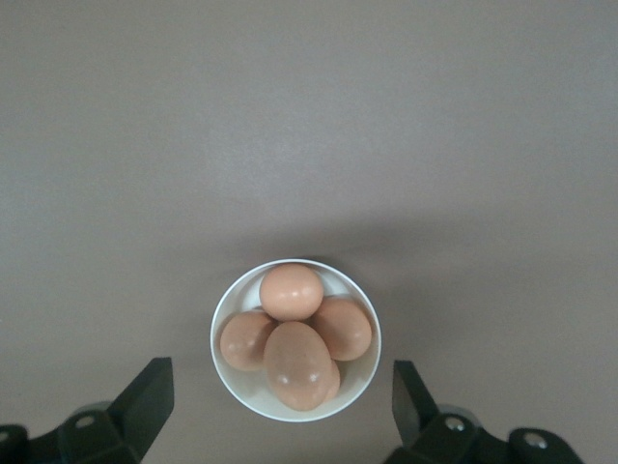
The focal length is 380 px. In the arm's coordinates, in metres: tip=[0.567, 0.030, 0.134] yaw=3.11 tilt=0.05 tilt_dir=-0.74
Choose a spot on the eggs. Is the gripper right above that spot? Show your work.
Eggs: pixel (292, 290)
Going straight down, the gripper lands at: (299, 310)
Gap right in the image ≈ -0.004 m
Gap up in the image ≈ 0.014 m
Image right, in the arm's axes = (cos(yaw), sin(yaw)) = (cos(3.11), sin(3.11)) = (-1.000, 0.032)
Image up, in the arm's axes = (-sin(yaw), cos(yaw)) = (-0.032, -1.000)
Move = gap right × image right + gap up × image up = -0.004 × (-1.000, 0.032) + 0.014 × (-0.032, -1.000) = (0.004, -0.014) m
Goal = tip + move = (0.567, 0.030) + (0.004, -0.014) = (0.571, 0.016) m
Length of the move = √(0.004² + (-0.014)²) = 0.015 m
Lined up (within 0.02 m)? 0.015 < 0.02, so yes
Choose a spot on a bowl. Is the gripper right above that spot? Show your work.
Bowl: pixel (224, 371)
Going straight down, the gripper lands at: (299, 310)
Gap right in the image ≈ -0.055 m
Gap up in the image ≈ -0.046 m
Image right, in the arm's axes = (cos(yaw), sin(yaw)) = (cos(3.11), sin(3.11)) = (-1.000, 0.032)
Image up, in the arm's axes = (-sin(yaw), cos(yaw)) = (-0.032, -1.000)
Move = gap right × image right + gap up × image up = -0.055 × (-1.000, 0.032) + (-0.046) × (-0.032, -1.000) = (0.056, 0.044) m
Goal = tip + move = (0.567, 0.030) + (0.056, 0.044) = (0.623, 0.074) m
Length of the move = √(0.056² + 0.044²) = 0.071 m
Lined up (within 0.02 m)? 0.071 ≥ 0.02, so no
